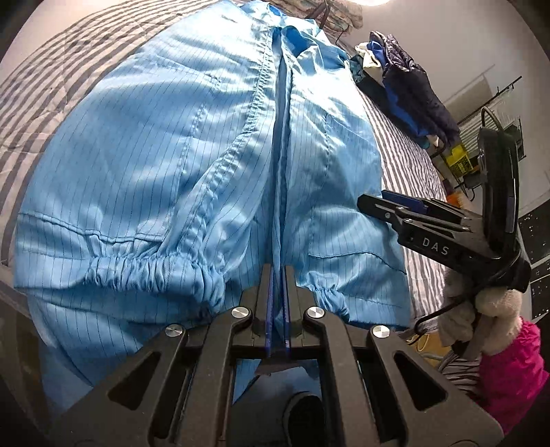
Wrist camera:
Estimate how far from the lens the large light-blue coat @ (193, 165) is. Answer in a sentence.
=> It's 0.118 m away.
